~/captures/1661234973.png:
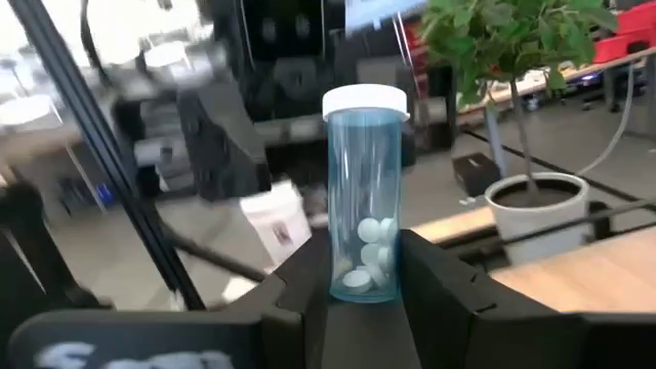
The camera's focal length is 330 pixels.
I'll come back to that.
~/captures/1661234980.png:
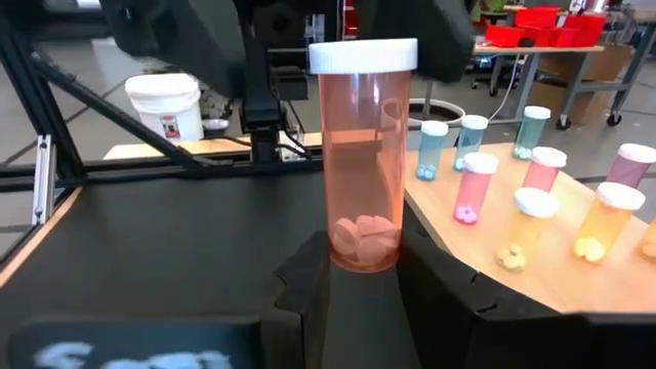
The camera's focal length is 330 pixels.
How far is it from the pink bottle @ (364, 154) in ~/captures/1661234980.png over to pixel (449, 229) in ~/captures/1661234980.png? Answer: 0.236 m
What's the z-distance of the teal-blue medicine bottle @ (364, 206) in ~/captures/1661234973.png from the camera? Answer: 0.098 m
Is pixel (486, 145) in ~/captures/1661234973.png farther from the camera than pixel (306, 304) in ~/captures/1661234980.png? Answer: yes
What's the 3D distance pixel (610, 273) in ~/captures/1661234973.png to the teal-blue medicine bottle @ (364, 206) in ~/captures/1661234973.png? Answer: 0.330 m
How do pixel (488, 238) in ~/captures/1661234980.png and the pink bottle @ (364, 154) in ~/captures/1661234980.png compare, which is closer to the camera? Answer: the pink bottle @ (364, 154) in ~/captures/1661234980.png
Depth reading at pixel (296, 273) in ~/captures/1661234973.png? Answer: 0.073 m
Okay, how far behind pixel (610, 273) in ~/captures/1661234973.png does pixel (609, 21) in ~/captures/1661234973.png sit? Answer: 0.065 m
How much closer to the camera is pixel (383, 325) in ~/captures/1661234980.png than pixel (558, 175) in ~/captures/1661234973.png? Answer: 0.146 m
